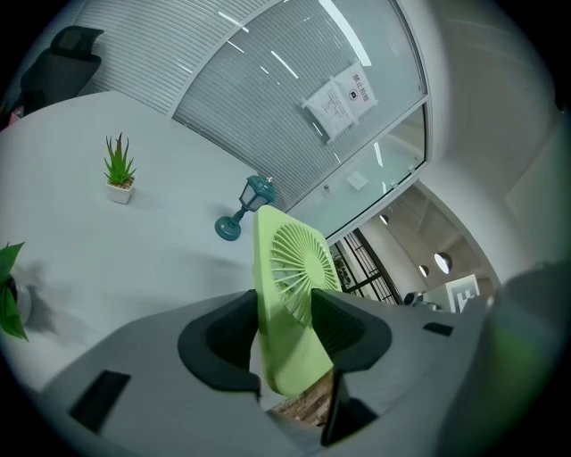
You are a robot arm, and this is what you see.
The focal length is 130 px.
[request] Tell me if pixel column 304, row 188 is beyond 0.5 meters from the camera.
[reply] yes
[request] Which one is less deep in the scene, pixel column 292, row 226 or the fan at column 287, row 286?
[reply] the fan at column 287, row 286
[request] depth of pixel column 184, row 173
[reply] 34.7 centimeters
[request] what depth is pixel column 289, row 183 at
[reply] 101.1 centimeters
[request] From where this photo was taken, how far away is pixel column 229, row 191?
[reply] 47.6 centimeters
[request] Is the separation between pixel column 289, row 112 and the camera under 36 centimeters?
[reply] no
